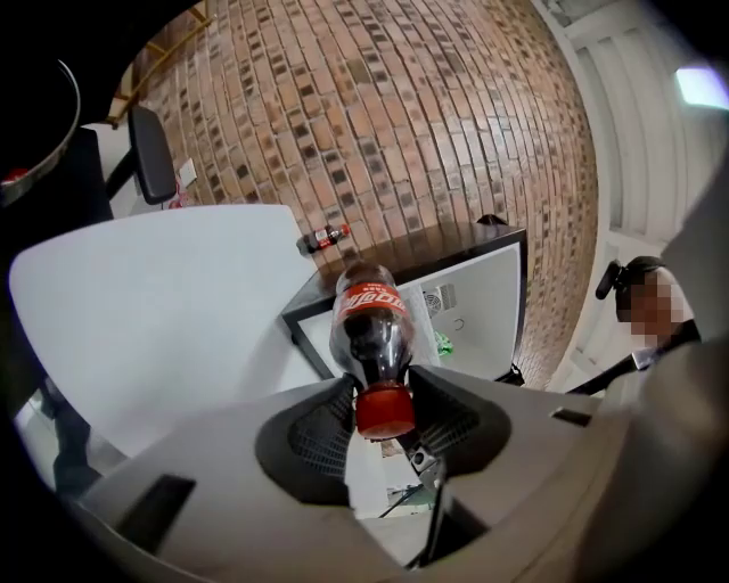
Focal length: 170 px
How far away from the viewer does the spot at pixel (394, 346) sit (metres)? Number only.
Answer:
0.103
Guess how far the cola bottle at (370, 331) is from the lens. Measure in metres. Number only.
Answer:
0.103
Estimate the distance that separates the cola bottle at (370, 331) and the spot at pixel (394, 346). Measure in metres. Number only.
Answer:
0.018
Figure out the depth difference between the spot at pixel (464, 149) and the closer spot at pixel (353, 342)
Measure in metres. Number only.
Answer:
0.375
The spot at pixel (474, 165) or the spot at pixel (345, 392): which one is farther away from the camera?
Answer:
spot at pixel (474, 165)
Estimate the camera's range to the spot at pixel (396, 424). Measure in metres. Number only.
Answer:
0.081
Range to the spot at pixel (447, 376) (metres)? Number only.
Answer:
0.084
